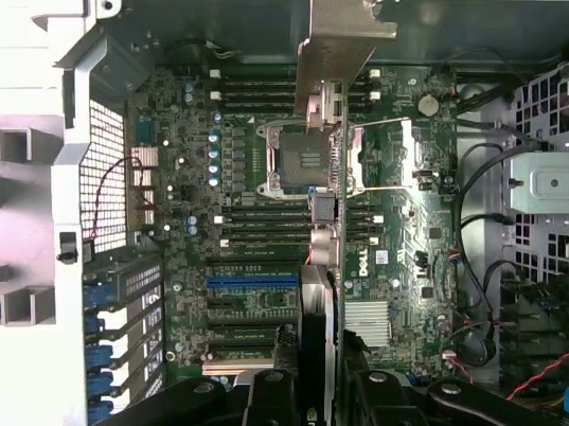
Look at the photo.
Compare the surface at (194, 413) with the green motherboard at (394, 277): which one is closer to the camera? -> surface at (194, 413)
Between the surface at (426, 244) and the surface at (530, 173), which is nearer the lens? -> surface at (530, 173)
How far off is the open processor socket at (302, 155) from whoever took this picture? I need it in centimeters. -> 39.8
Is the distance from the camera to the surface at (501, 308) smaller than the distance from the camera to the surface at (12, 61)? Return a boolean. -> True
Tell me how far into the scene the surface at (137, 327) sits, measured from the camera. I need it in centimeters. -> 33.6
